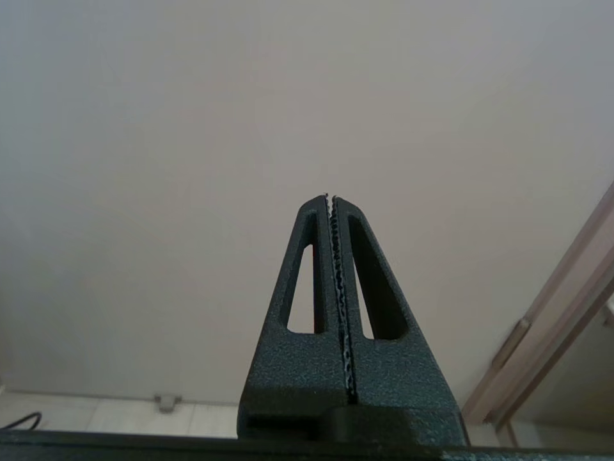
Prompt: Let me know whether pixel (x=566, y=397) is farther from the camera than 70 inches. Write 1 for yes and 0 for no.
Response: 0

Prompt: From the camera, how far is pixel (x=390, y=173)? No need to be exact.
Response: Approx. 20 inches

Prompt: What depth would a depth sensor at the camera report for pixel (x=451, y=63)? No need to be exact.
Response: Approx. 17 inches

